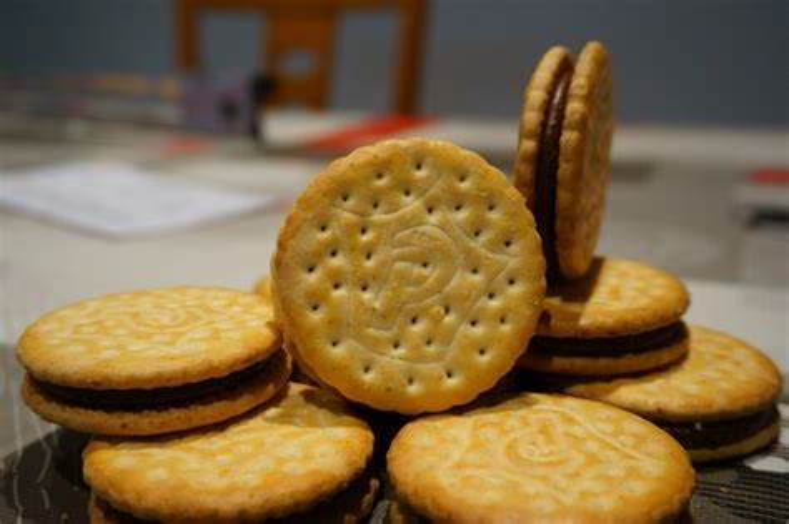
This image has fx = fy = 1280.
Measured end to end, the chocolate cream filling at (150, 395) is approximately six centimetres.
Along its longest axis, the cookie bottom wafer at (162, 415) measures six centimetres.
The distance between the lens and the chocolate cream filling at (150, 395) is thirty-one centimetres.
